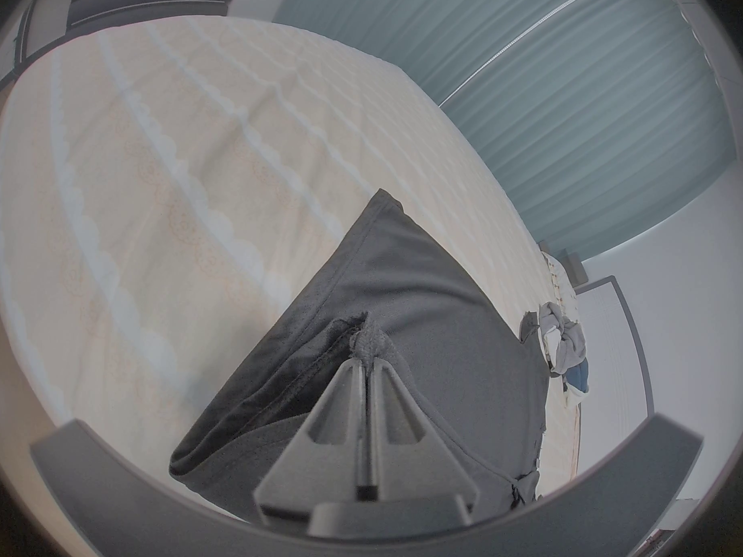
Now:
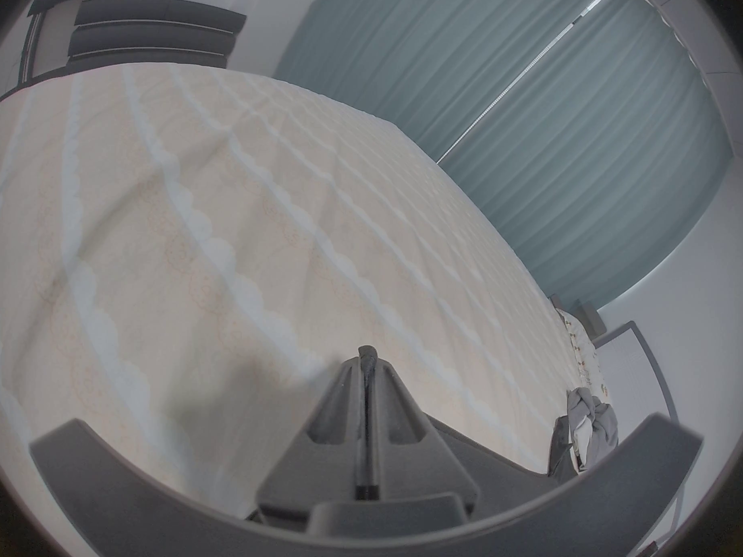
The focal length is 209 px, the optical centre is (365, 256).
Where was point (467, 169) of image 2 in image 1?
[468, 113]
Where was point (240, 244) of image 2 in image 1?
[326, 132]
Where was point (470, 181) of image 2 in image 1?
[470, 124]
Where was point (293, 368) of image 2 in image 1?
[360, 186]
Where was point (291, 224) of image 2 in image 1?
[347, 128]
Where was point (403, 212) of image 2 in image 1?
[408, 136]
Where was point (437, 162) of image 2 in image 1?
[441, 105]
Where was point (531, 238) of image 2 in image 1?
[524, 184]
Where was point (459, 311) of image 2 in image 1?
[446, 200]
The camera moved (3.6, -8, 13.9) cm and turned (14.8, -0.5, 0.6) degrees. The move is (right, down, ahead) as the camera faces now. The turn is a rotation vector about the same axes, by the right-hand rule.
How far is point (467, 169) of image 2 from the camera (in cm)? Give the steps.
In image 1: (468, 113)
Lens distortion: too large to triangulate
Depth ≈ 120.4 cm
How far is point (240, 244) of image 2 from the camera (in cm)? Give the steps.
In image 1: (326, 132)
Lens distortion: too large to triangulate
Depth ≈ 12.6 cm
